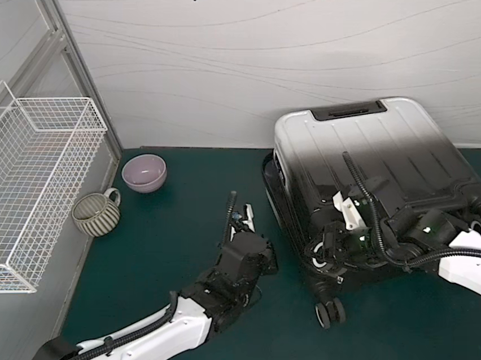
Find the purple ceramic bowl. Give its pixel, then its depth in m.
(143, 173), 1.140 m
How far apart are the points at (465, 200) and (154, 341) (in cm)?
62.7
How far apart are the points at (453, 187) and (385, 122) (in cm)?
24.8
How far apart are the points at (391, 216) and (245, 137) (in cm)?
72.1
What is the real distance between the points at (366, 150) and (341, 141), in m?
0.06
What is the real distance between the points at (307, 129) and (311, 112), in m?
0.07
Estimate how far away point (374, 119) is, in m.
1.01
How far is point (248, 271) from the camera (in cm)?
65.8
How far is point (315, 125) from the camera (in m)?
0.99
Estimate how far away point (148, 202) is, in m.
1.11
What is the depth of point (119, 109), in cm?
114.1
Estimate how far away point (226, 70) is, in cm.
106.8
